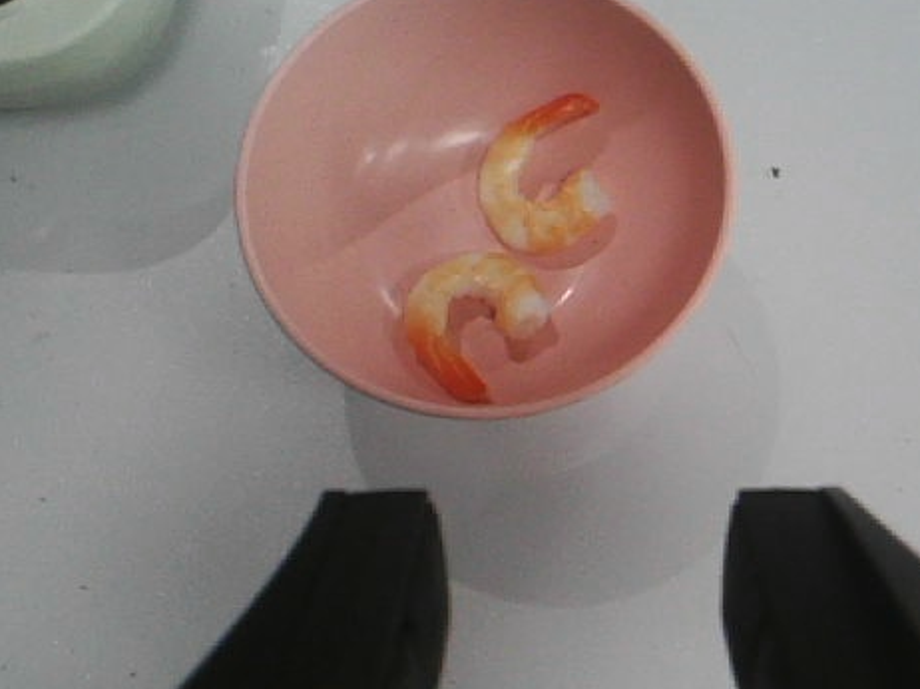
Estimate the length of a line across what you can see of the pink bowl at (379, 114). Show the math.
Real size ≈ 13.2 cm
Opposite edges: (237, 191), (729, 191)
Size in the image = 729 - 237 = 492 px
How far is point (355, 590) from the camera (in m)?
0.09
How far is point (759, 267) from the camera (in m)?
0.32
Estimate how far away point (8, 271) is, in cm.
32.1
